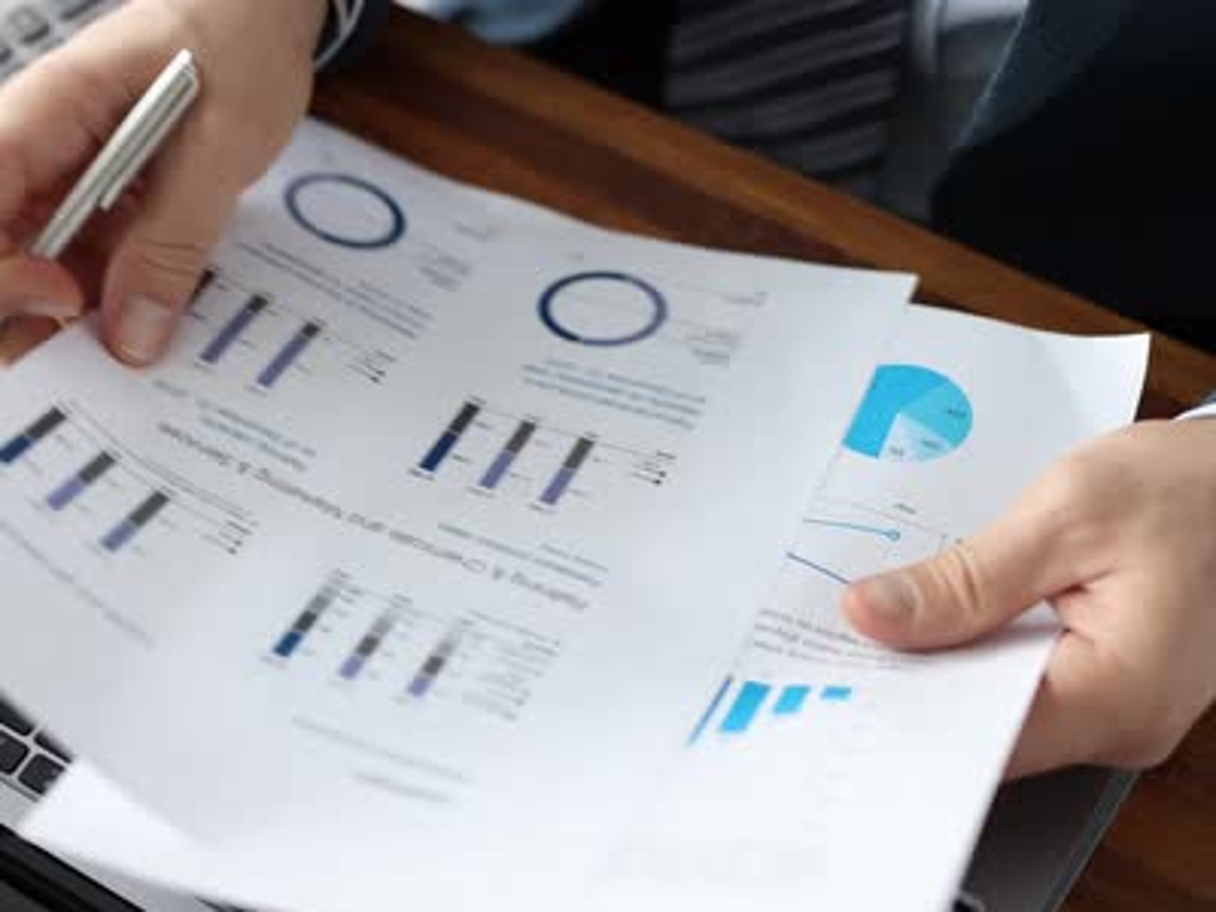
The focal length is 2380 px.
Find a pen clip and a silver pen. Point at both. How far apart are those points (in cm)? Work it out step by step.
Pen clip: pixel (153, 126), depth ~ 65.2 cm
Silver pen: pixel (65, 223), depth ~ 63.5 cm
Gap in the image plane ~ 3.6 cm
Depth gap = 65.2 - 63.5 = 1.7 cm
Straight-line distance = sqrt(gap in the image plane**2 + depth gap**2) = sqrt(3.6**2 + 1.7**2) = 4.0 cm
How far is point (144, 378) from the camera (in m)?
0.63
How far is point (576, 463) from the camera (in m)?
0.64
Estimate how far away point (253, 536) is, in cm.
60.3
